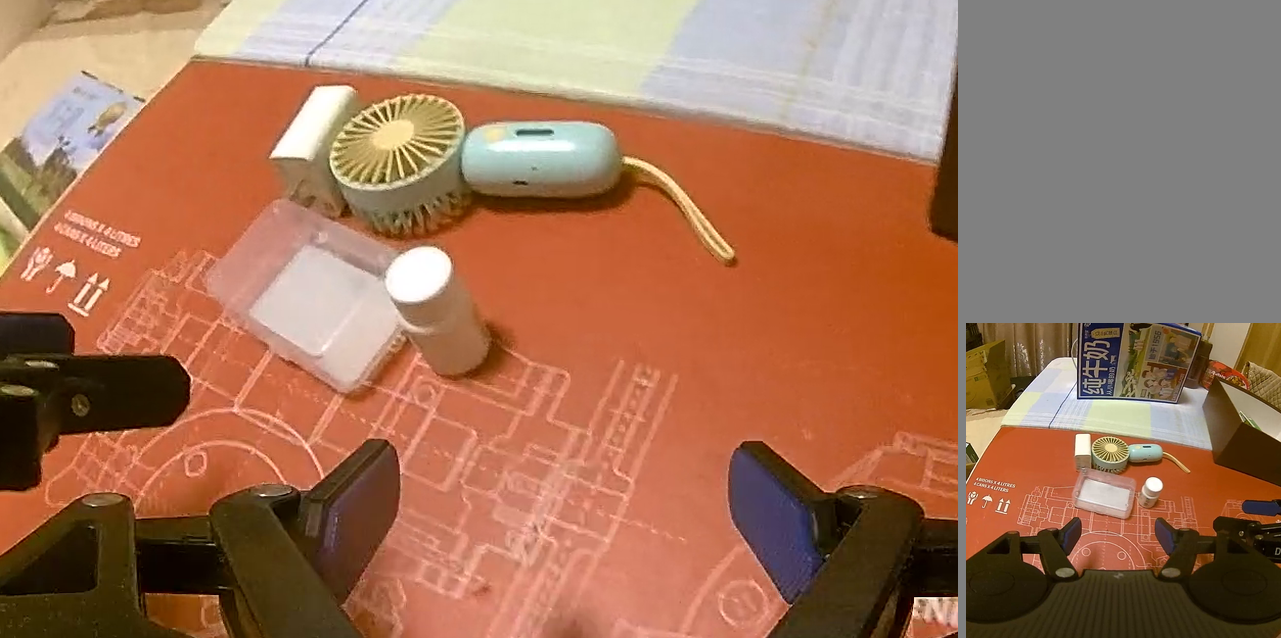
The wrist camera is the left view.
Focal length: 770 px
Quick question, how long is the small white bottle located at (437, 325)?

approximately 52 millimetres

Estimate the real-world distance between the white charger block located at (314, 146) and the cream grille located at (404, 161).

approximately 46 millimetres

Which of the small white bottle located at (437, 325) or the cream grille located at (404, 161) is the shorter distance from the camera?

the small white bottle

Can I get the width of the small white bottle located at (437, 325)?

approximately 26 millimetres

